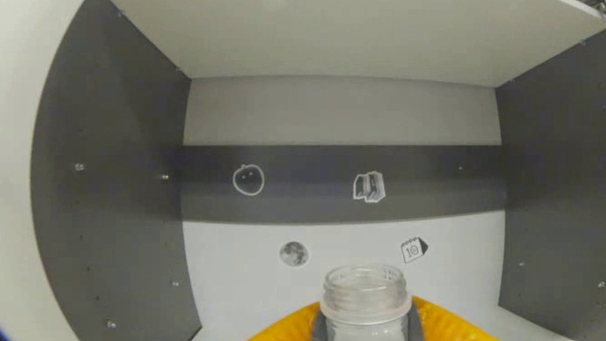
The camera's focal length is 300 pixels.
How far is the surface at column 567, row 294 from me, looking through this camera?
0.230 m
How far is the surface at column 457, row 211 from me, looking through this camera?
0.399 m
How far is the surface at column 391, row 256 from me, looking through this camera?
0.399 m
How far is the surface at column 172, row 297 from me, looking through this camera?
0.337 m
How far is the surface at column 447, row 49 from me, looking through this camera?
0.301 m
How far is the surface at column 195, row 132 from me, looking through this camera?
0.420 m
